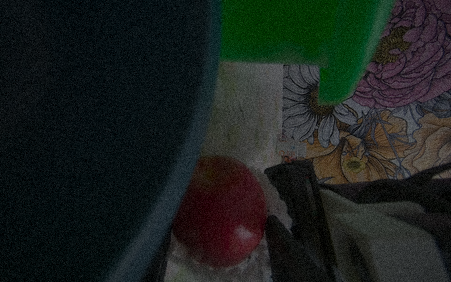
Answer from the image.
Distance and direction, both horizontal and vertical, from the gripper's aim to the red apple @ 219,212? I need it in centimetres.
Left by 0.1 cm, up by 1.6 cm

